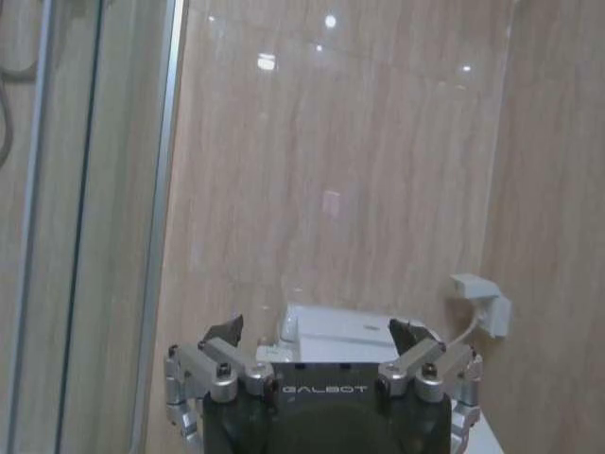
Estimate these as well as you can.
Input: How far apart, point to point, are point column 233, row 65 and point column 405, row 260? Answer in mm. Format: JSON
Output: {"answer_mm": 716}
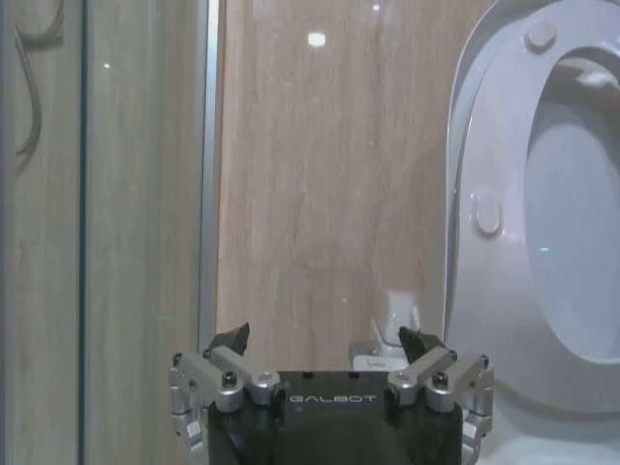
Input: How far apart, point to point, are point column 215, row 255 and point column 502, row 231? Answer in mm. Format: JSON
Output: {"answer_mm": 549}
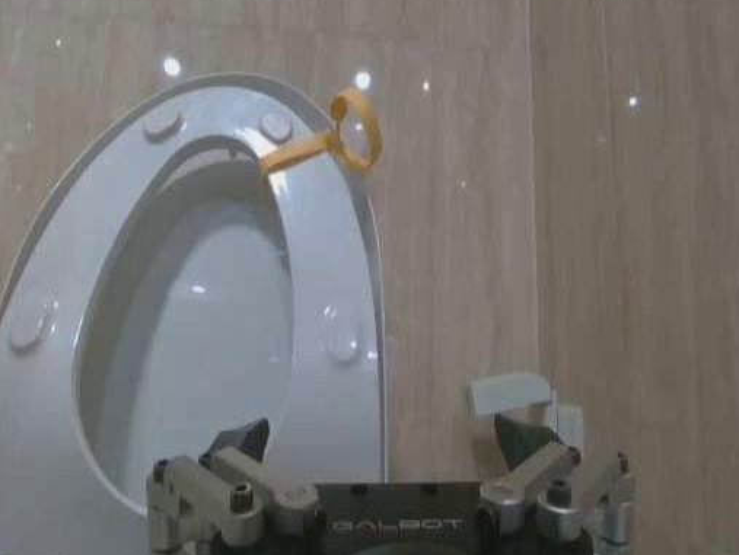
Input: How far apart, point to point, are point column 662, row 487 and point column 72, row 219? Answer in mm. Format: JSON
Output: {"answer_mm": 642}
